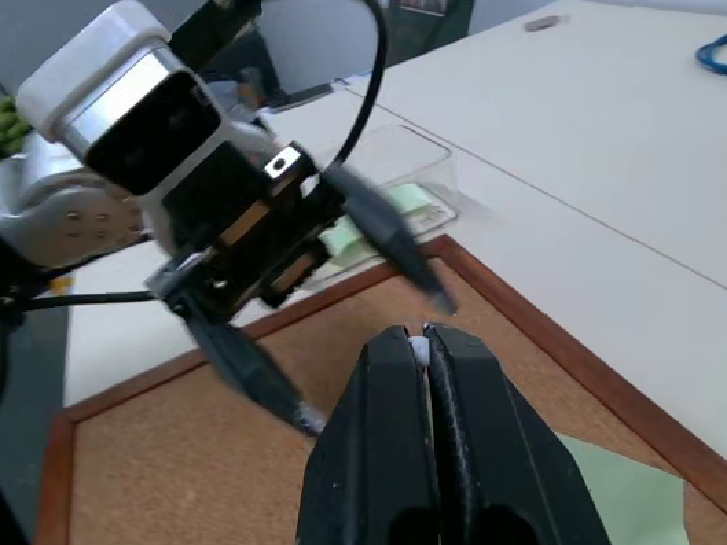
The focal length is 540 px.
How far back from the lens is pixel (x=231, y=161) in cm?
18.6 cm
Depth of pixel (x=718, y=358) from the viewer in cm?
26.4 cm
Straight-line distance, pixel (x=94, y=372) to pixel (x=718, y=358) in cm?
38.0 cm
How much farther off is pixel (x=303, y=352) than pixel (x=669, y=368) in cm?
6.5 cm
Ranking pixel (x=450, y=10) and pixel (x=94, y=372) by distance from the camera, which comes out farther?
Pixel (x=450, y=10)
What is the distance between pixel (x=669, y=368) and pixel (x=450, y=10), measured point to point in cm?
94.1 cm
